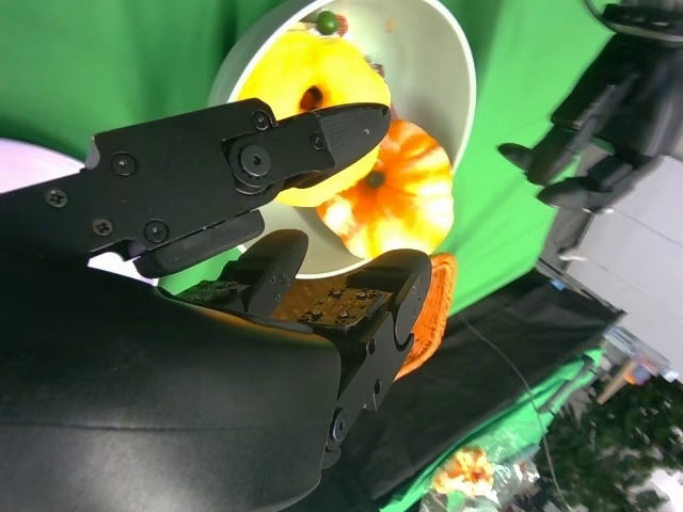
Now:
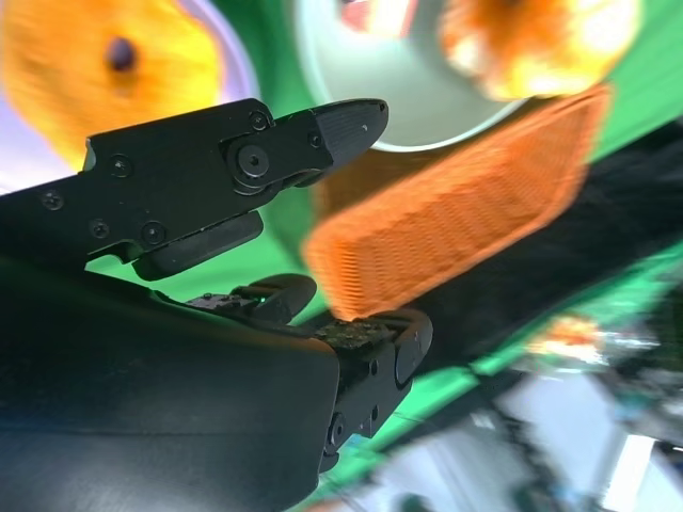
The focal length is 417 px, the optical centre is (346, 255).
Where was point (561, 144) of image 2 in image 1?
[429, 291]
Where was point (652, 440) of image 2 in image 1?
out of view
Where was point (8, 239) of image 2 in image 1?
on the gripper
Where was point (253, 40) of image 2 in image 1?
hidden
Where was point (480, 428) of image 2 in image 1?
out of view
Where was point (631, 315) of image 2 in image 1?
[522, 447]
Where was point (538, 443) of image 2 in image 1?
out of view
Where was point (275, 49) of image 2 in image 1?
hidden
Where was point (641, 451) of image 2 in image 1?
out of view
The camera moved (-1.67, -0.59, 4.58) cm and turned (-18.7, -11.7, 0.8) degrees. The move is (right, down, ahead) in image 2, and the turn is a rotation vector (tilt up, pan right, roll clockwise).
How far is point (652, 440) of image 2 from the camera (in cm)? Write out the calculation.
Same point in image 1: out of view, so can't triangulate
Estimated depth ~ 132.7 cm
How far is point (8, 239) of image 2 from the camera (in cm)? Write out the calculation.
Same point in image 1: it moves with the camera, so can't triangulate
Estimated depth ~ 5.8 cm
